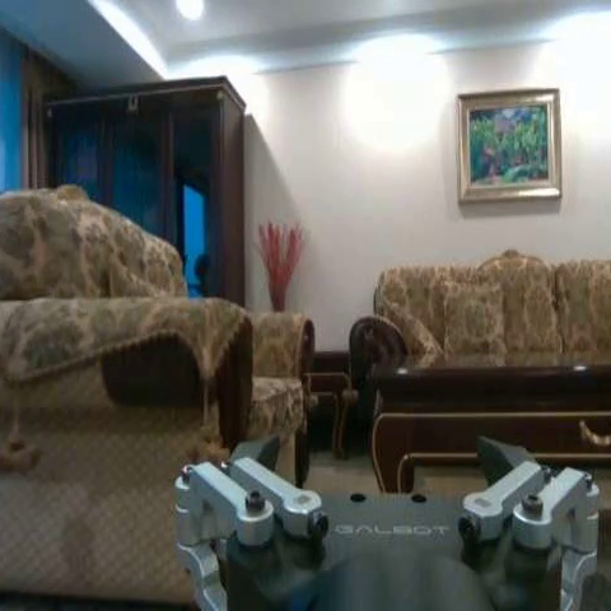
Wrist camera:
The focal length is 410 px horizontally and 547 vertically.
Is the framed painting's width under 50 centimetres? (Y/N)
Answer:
N
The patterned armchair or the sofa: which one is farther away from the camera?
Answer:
the sofa
